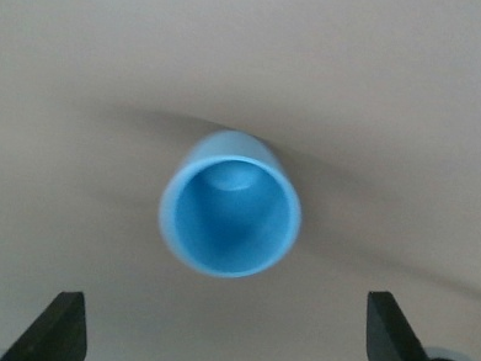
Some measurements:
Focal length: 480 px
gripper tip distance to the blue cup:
196 mm
